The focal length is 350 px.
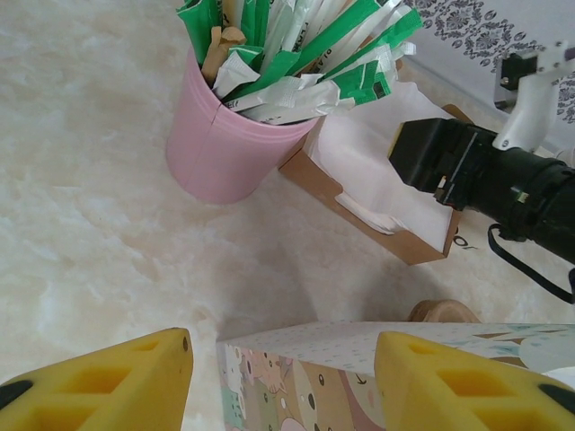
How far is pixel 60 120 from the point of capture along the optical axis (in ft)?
1.067

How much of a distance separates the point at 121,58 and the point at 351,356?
36.5cm

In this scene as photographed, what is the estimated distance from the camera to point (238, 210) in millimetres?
371

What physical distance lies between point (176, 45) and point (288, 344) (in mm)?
344

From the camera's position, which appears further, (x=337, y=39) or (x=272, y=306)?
(x=272, y=306)

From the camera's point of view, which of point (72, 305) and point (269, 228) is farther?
point (269, 228)

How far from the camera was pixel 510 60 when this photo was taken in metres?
0.261

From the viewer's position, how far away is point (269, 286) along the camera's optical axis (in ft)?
1.188

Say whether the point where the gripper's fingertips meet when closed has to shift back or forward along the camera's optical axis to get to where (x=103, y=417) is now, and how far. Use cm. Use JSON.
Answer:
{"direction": "back", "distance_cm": 4.0}

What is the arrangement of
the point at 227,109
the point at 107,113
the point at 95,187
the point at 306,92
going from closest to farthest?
the point at 306,92 < the point at 227,109 < the point at 95,187 < the point at 107,113

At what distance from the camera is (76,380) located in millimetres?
68

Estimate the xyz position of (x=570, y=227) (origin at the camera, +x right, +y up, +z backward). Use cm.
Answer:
(18.0, -0.6, -21.8)

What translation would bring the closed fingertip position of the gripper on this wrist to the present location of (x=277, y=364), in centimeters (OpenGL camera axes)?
(-0.3, -4.7, -10.4)

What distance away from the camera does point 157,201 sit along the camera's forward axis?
0.340 m

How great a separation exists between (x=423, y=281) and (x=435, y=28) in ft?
1.241

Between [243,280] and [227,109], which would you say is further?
[243,280]

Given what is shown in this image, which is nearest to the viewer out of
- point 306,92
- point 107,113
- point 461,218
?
point 306,92

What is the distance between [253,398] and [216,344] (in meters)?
0.096

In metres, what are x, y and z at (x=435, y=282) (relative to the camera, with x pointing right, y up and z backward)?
(0.196, -0.082, -0.450)

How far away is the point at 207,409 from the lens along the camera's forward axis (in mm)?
308

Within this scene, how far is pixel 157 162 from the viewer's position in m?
0.350

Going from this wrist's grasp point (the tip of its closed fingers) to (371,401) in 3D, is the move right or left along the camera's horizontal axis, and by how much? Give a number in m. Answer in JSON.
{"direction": "right", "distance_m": 0.030}

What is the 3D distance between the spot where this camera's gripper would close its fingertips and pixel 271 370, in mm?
124

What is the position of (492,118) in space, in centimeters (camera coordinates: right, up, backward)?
(36.3, 17.3, -60.1)

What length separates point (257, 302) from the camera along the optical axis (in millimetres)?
353

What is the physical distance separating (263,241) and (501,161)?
224 millimetres

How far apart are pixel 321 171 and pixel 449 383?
29.6 cm
